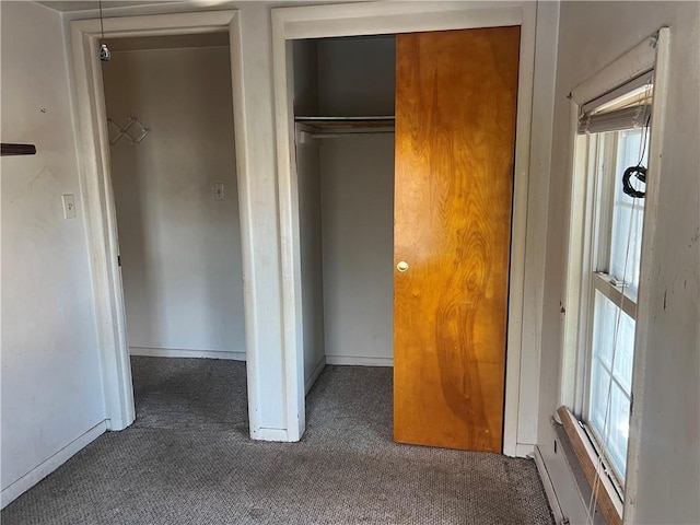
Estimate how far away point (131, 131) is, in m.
3.691
